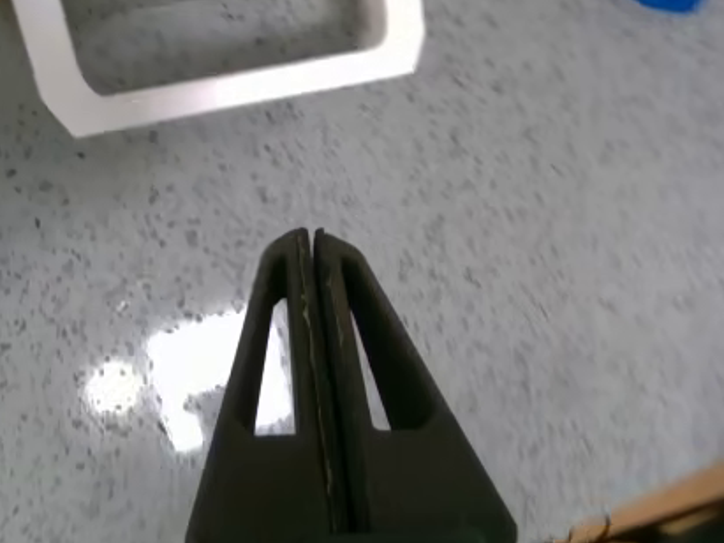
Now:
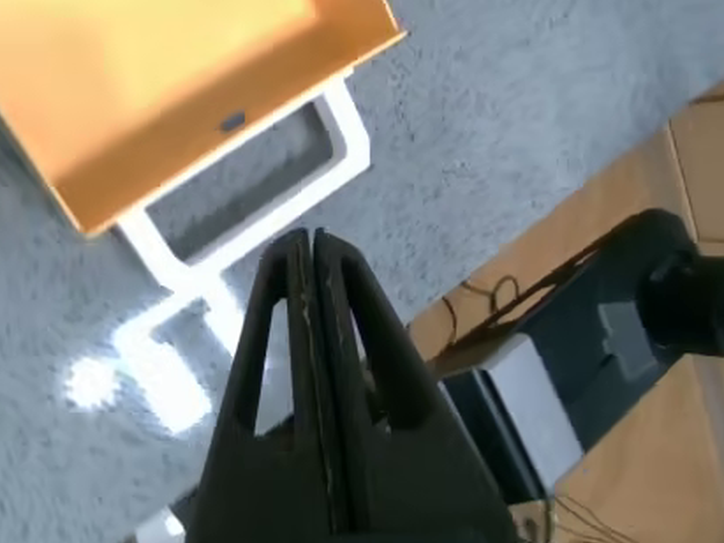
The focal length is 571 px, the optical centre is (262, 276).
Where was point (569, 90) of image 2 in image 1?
[722, 364]
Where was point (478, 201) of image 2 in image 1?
[579, 466]
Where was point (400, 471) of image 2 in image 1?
on the gripper
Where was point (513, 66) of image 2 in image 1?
[666, 326]
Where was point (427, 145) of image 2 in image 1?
[540, 396]
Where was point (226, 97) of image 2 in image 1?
hidden
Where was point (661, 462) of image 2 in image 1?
out of view
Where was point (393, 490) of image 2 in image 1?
on the gripper
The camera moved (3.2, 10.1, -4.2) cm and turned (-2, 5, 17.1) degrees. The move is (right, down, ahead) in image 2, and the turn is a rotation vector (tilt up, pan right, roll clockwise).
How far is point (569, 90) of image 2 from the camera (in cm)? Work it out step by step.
Same point in image 1: (722, 364)
Lens distortion: too large to triangulate
Depth ≈ 43.4 cm
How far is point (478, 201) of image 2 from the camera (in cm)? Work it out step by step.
Same point in image 1: (579, 466)
Lens distortion: small
Corrected for the turn = (579, 466) rotated by (2, -5, -17.1) degrees = (551, 348)
Parallax in y = 348 - 201 = 147 px
Pixels from centre = 348 - 276 = 72 px
Depth = (focal length * move down - pixels from centre * move ahead) / parallax = (571 * 10.1 - 72 * (-4.2)) / 147 = (5767.1 - (-302.4)) / 147 = 6069.5 / 147 = 41.3 cm
